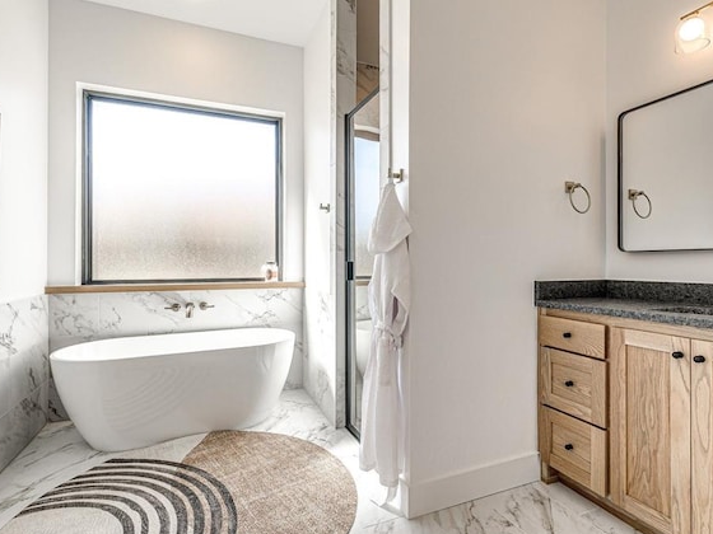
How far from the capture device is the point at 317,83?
114 inches

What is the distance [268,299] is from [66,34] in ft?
7.21

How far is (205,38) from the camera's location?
297cm

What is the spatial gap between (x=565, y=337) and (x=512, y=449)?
577 millimetres

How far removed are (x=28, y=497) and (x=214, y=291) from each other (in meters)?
1.50

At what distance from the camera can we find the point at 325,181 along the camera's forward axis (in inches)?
106

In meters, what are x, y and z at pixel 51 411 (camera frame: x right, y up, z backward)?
(-1.96, -0.93, -2.64)

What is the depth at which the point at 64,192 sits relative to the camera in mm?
2674

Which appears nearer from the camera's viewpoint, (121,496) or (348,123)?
(121,496)

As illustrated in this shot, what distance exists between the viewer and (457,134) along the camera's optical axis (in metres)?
1.70

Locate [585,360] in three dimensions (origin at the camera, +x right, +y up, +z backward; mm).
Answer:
(958, -391, -1643)

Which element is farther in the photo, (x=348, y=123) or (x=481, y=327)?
(x=348, y=123)

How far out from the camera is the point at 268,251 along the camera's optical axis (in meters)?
3.27

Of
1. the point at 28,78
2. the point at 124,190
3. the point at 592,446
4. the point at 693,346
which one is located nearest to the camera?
the point at 693,346

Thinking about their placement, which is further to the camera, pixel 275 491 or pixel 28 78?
pixel 28 78

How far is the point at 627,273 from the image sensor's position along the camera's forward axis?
200cm

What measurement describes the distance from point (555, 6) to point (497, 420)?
1.99 meters

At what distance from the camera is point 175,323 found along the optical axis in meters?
2.90

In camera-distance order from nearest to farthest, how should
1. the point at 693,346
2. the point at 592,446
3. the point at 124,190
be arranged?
the point at 693,346, the point at 592,446, the point at 124,190

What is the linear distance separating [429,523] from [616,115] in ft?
6.98

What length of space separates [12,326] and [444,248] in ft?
7.33

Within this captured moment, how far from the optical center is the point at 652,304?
1.75 m

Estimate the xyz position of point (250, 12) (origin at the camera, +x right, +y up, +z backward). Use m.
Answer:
(-0.73, 1.76, -2.76)
